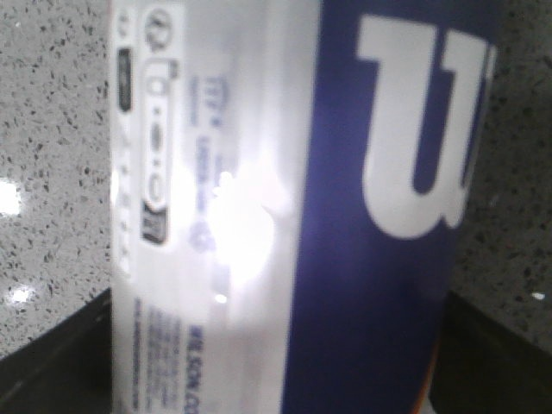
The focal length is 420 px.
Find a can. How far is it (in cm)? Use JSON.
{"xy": [294, 137], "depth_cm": 5.8}
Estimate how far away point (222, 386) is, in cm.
6.9
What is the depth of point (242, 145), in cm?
5.9
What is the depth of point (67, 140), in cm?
15.2
